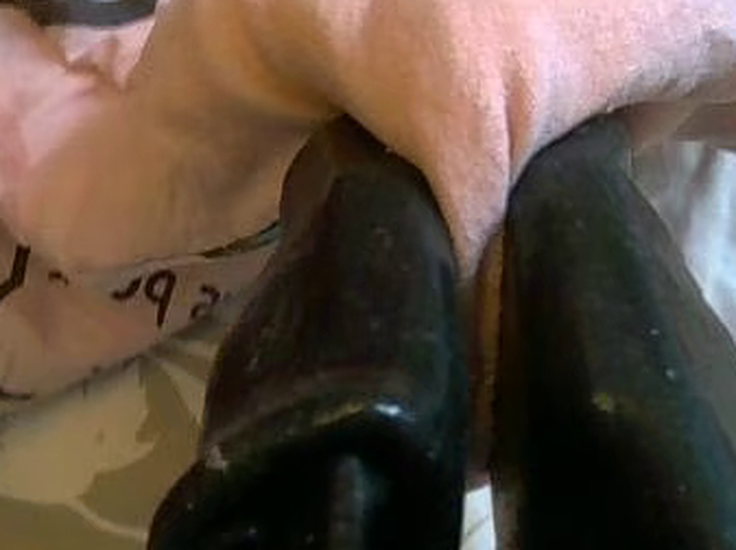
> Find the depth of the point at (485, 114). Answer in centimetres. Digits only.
6.3
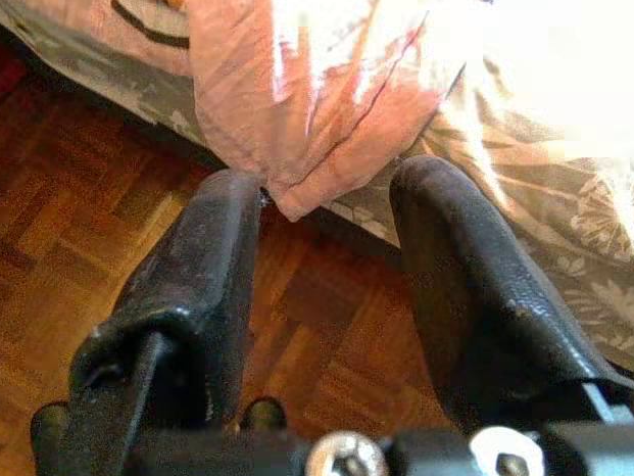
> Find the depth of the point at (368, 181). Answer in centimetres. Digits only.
41.4
